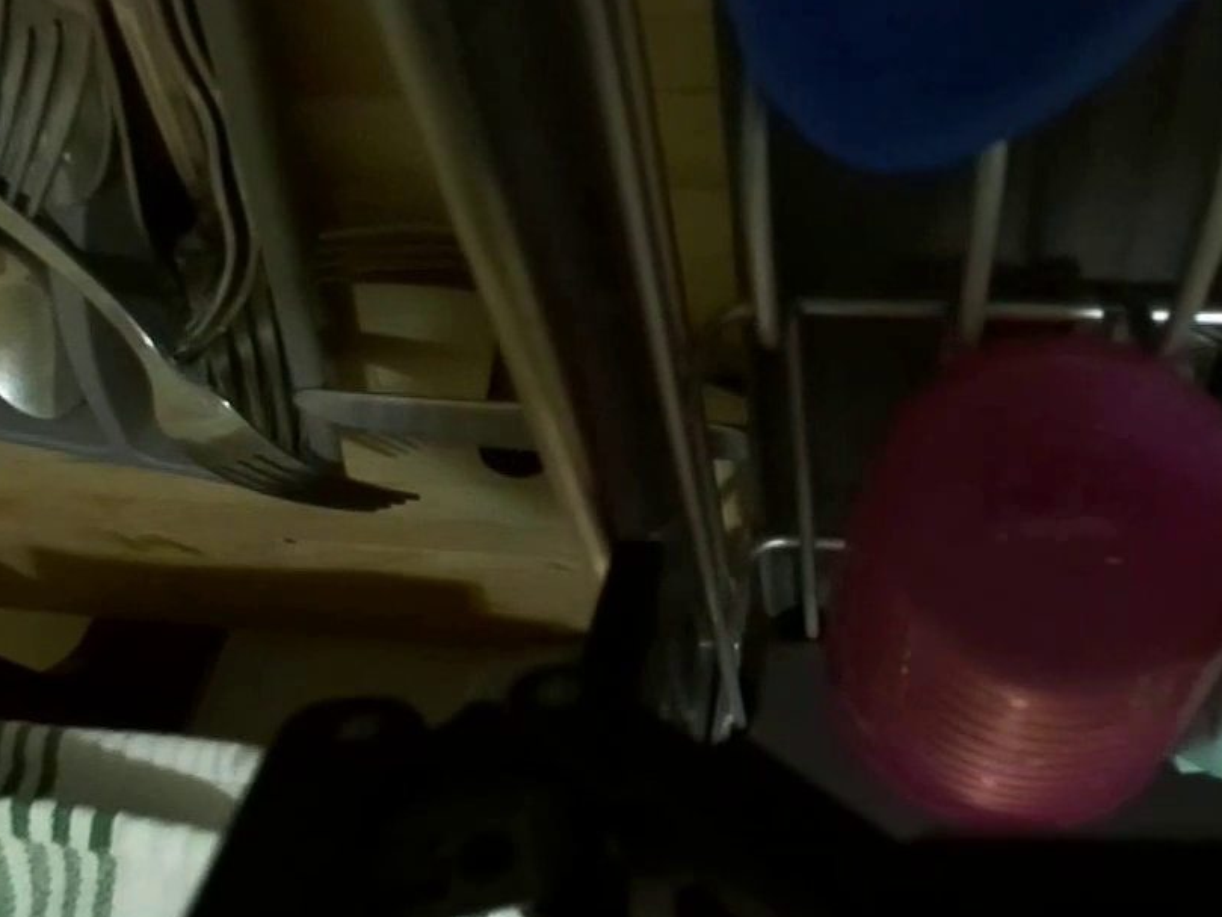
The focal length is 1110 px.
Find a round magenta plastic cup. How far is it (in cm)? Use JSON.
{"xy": [1061, 541], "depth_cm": 15.7}
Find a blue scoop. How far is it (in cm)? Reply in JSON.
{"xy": [932, 23], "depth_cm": 11.7}
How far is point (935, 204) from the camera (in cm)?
19.9
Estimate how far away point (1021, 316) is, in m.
0.214
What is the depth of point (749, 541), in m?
0.284
